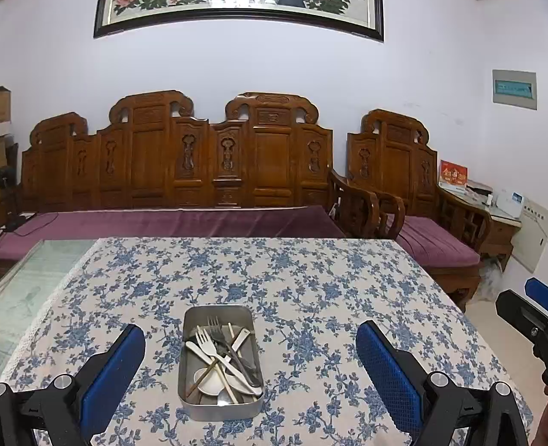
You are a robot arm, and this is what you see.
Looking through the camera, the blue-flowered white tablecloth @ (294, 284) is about 634 mm away.
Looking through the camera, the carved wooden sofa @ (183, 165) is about 1386 mm away.
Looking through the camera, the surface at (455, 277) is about 1073 mm away.
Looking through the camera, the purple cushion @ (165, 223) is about 1183 mm away.
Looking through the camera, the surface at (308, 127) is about 1446 mm away.
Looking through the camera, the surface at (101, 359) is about 71 mm away.
